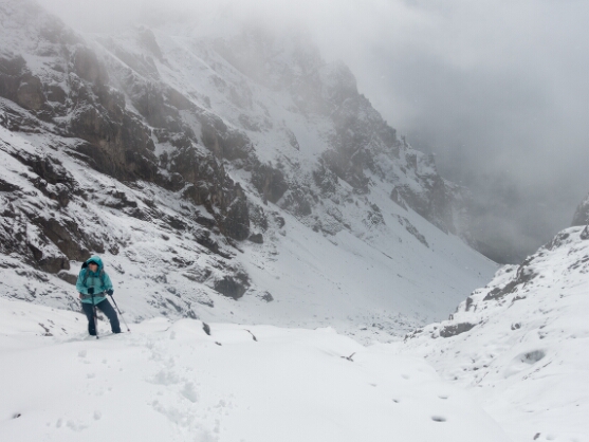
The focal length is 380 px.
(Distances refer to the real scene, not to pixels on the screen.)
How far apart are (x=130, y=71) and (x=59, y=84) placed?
13940 mm

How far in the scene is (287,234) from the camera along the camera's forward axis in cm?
7176

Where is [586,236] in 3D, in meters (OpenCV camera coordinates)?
(25.33, 1.33, 33.21)

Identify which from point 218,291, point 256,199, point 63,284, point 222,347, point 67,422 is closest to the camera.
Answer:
point 67,422

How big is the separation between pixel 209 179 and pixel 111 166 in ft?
49.0

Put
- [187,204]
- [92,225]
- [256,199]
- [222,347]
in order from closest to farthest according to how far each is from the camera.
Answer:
[222,347], [92,225], [187,204], [256,199]

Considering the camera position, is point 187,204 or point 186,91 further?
point 186,91

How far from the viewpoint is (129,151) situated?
170ft

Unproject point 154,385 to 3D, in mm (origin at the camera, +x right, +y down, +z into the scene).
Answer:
(-1868, 2198, 5160)

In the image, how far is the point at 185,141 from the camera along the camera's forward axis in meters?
59.5

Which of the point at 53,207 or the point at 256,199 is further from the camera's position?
the point at 256,199

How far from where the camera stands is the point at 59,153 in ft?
144

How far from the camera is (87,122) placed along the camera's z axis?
48.1 m

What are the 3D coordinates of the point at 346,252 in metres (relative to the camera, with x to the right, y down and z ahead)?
(10.69, 6.45, 79.48)

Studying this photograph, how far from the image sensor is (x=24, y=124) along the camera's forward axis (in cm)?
4365

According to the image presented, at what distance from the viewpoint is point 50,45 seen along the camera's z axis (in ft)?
166

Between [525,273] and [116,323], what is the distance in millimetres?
28590

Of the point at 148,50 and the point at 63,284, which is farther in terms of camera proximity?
the point at 148,50

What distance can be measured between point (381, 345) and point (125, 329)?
27.3 metres

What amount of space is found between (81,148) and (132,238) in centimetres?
1482

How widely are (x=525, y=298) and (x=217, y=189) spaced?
46.8 metres

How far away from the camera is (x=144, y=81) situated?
61.2 meters

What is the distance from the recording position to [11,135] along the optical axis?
35.1 m
